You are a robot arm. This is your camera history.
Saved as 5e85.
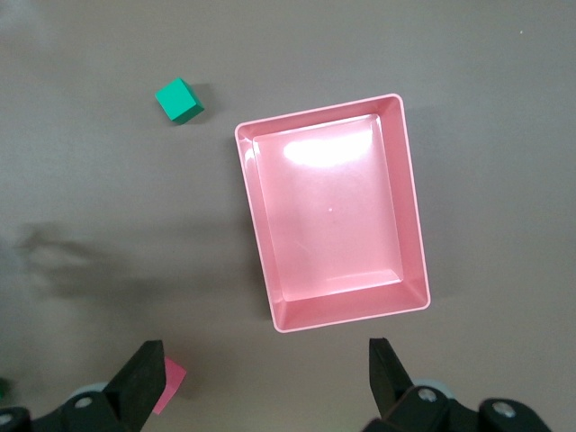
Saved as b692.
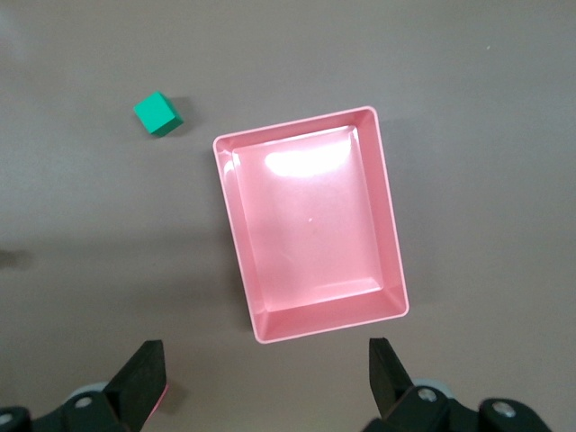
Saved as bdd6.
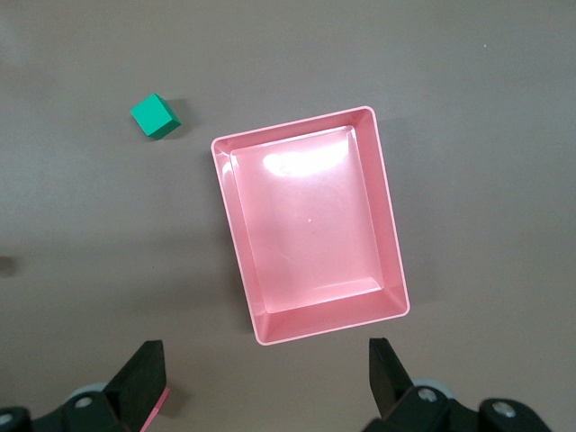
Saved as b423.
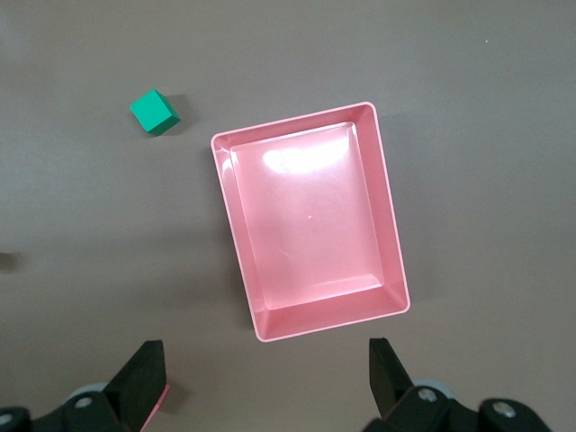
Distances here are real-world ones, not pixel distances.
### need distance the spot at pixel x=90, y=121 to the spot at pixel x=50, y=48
About 13.1 centimeters apart.

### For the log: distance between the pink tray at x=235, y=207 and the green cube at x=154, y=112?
Just about 19.6 centimeters.

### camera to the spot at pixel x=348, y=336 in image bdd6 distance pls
Maybe 64.1 centimeters.

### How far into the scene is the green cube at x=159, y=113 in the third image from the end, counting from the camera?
Roughly 54.8 centimeters.

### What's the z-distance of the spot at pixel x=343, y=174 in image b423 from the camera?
The depth is 60.2 centimeters.

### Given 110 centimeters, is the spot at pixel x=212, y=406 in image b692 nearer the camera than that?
Yes.

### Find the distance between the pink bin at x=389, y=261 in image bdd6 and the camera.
58.0 centimeters from the camera.

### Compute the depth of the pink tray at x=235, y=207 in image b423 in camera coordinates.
The camera is 57.5 centimeters from the pink tray at x=235, y=207 in image b423.

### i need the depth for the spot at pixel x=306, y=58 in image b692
Maybe 58.3 centimeters.

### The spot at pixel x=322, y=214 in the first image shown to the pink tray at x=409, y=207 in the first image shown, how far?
approx 14.9 centimeters

